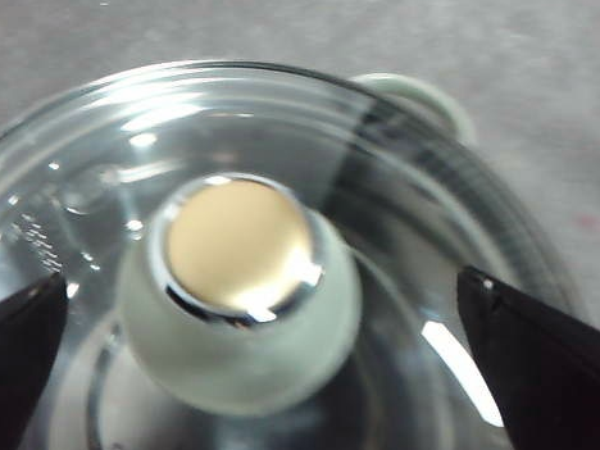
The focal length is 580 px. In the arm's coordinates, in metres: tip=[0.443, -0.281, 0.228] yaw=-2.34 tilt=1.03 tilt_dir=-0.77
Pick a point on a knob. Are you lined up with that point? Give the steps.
Knob: at (241, 292)
Spot straight below the gripper: (262, 333)
Error right in the image ≈ -0.006 m
Error up in the image ≈ 0.009 m
Image right, in the arm's axes = (cos(yaw), sin(yaw)) = (cos(-2.34), sin(-2.34)) = (-0.696, -0.718)
Image up, in the arm's axes = (-sin(yaw), cos(yaw)) = (0.718, -0.696)
Move = error right × image right + error up × image up = -0.006 × (-0.696, -0.718) + 0.009 × (0.718, -0.696) = (0.011, -0.002) m
Target = tip + move = (0.443, -0.281) + (0.011, -0.002) = (0.454, -0.283) m
Length of the move = √(0.011² + (-0.002)²) = 0.011 m
Lined up (within 0.02 m)? 0.011 < 0.02, so yes
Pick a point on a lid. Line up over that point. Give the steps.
Lid: at (76, 183)
Spot straight below the gripper: (262, 333)
Error right in the image ≈ -0.078 m
Error up in the image ≈ 0.086 m
Image right, in the arm's axes = (cos(yaw), sin(yaw)) = (cos(-2.34), sin(-2.34)) = (-0.696, -0.718)
Image up, in the arm's axes = (-sin(yaw), cos(yaw)) = (0.718, -0.696)
Move = error right × image right + error up × image up = -0.078 × (-0.696, -0.718) + 0.086 × (0.718, -0.696) = (0.116, -0.004) m
Target = tip + move = (0.443, -0.281) + (0.116, -0.004) = (0.559, -0.285) m
Length of the move = √(0.116² + (-0.004)²) = 0.116 m
Already lined up (within 0.02 m)? 0.116 ≥ 0.02, so no
